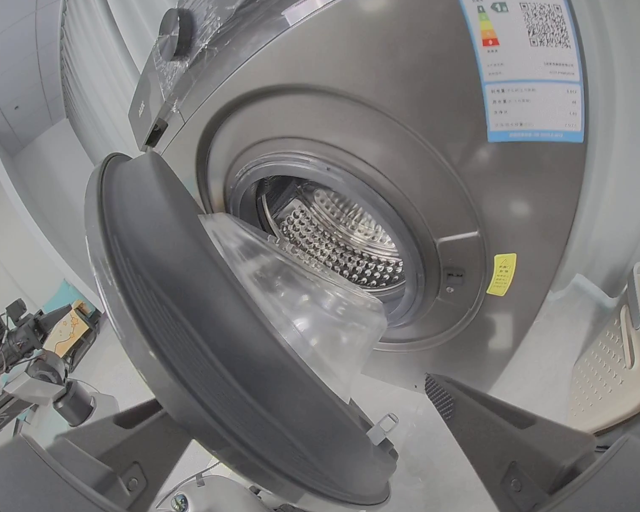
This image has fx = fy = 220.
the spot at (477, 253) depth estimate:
0.17 metres
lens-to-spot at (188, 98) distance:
0.20 metres
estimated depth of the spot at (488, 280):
0.18 metres
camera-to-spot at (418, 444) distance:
0.40 metres
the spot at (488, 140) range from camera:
0.11 metres
